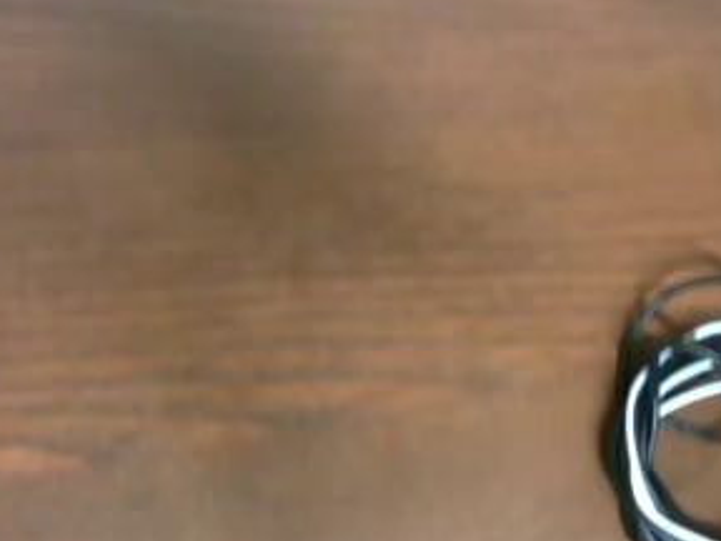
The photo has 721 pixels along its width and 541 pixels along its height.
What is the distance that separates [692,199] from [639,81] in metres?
0.074

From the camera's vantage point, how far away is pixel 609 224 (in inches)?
16.19

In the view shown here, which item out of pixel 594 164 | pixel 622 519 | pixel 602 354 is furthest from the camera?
pixel 594 164

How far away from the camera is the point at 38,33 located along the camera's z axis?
0.421 metres

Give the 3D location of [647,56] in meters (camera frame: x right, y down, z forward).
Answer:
(0.162, -0.123, 0.447)

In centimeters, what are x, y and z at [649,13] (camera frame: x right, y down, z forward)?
(16.7, -15.0, 45.7)

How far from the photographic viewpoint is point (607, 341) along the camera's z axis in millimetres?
390

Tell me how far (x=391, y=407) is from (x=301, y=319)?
0.057 meters

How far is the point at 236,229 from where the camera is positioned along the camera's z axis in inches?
15.61

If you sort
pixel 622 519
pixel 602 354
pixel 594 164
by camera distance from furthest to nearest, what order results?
pixel 594 164 > pixel 602 354 > pixel 622 519

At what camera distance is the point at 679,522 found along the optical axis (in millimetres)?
340

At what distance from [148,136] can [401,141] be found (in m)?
0.117

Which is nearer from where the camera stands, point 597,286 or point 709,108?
point 597,286

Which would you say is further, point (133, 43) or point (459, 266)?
point (133, 43)

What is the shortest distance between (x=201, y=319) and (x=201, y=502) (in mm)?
79

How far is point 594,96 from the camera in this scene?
0.436 m

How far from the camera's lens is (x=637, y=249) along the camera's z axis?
0.407 metres

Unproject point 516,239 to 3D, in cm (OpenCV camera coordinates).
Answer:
(7.9, -1.6, 40.5)

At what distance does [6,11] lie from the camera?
42.4cm

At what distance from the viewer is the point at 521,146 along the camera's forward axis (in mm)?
422

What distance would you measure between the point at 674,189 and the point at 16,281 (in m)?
0.317

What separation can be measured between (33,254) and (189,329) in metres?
0.072

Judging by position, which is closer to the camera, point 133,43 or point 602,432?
point 602,432
